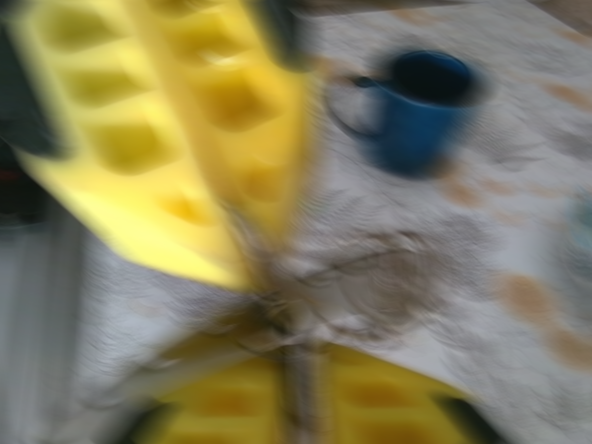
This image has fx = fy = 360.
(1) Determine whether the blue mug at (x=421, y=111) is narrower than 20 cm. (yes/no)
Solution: yes
